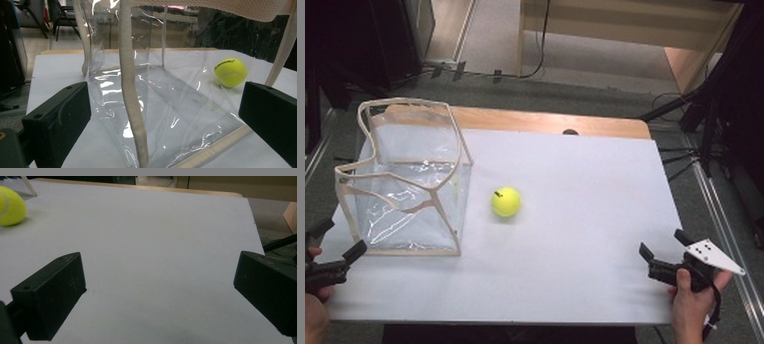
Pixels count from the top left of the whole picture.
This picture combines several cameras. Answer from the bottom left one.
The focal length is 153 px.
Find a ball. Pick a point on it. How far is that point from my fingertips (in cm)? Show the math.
Where the fingertips would meet: at (160, 268), depth ≈ 11.2 cm
Ball: at (10, 205), depth ≈ 25.6 cm
Ahead = object depth - fingertip depth = 25.6 - 11.2 = 14.4 cm
Right of the fingertips ≈ -24.2 cm
Down from the fingertips ≈ -9.8 cm
Straight-line distance = √(ahead² + right² + down²) = √(14.4² + (-24.2)² + (-9.8)²) = 29.8 cm
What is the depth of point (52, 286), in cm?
6.1
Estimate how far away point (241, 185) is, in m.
1.204
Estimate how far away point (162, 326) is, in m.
0.129
